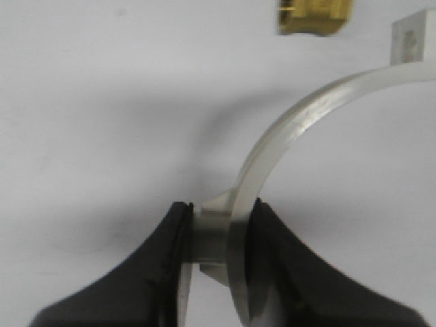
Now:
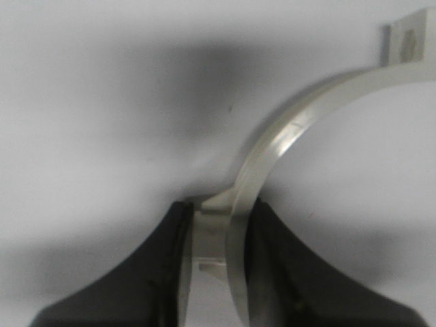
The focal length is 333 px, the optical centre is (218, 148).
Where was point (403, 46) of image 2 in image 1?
moved
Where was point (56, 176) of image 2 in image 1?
[401, 186]
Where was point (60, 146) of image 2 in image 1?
[404, 170]
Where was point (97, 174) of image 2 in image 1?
[420, 186]
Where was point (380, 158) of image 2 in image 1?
out of view
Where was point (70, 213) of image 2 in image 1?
[406, 207]
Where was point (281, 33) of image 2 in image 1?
out of view
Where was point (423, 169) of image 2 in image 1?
out of view
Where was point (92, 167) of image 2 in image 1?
[418, 181]
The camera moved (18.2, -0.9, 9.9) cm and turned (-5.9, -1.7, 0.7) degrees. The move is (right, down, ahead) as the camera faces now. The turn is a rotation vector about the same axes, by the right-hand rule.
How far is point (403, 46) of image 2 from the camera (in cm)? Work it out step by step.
In image 1: it moved, so can't triangulate
Depth ≈ 11.5 cm
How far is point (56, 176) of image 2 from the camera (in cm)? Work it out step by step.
In image 1: (401, 186)
Lens distortion: small
With the camera's turn undone = (401, 186) rotated by (5.9, 1.7, -0.7) degrees = (413, 150)
Parallax in x = 413 - 56 = 357 px
Pixels from centre = 413 - 218 = 195 px
Depth = (focal length * move right - pixels from centre * move ahead) / parallax = (333 * 18.2 - 195 * 9.9) / 357 = (6060.6 - 1930.5) / 357 = 4130.1 / 357 = 11.6 cm
